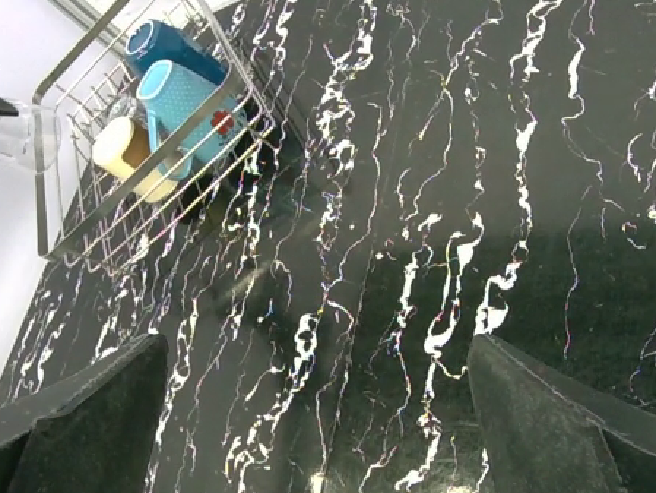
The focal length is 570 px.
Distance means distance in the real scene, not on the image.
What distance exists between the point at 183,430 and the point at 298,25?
513mm

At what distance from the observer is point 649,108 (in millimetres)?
424

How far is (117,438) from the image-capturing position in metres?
0.111

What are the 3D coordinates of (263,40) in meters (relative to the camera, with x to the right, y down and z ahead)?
(-0.086, -0.276, 0.780)

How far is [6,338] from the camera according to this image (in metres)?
0.841

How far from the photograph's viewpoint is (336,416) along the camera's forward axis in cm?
45.6

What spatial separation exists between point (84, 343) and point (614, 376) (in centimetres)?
60.6

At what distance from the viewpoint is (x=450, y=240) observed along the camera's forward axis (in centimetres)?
47.0

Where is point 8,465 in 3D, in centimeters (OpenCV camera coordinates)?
(-4.2, 2.9, 7.2)

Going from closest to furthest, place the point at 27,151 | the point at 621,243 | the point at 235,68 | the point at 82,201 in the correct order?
the point at 621,243 → the point at 235,68 → the point at 27,151 → the point at 82,201

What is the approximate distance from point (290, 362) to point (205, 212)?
0.251m

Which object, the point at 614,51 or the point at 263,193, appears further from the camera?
the point at 263,193

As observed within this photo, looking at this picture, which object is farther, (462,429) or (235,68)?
(235,68)

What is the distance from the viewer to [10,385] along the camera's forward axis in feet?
2.537

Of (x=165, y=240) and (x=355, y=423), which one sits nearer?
(x=355, y=423)

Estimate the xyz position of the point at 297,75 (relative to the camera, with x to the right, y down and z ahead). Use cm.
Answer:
(-3.7, -20.5, 70.0)

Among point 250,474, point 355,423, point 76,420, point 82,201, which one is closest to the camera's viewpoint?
point 76,420

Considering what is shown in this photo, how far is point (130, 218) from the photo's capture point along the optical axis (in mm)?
777

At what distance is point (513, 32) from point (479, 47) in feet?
0.105

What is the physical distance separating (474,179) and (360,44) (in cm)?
25.7

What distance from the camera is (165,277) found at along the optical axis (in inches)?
26.47

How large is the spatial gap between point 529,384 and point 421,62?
52.5cm

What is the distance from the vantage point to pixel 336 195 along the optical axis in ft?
1.864
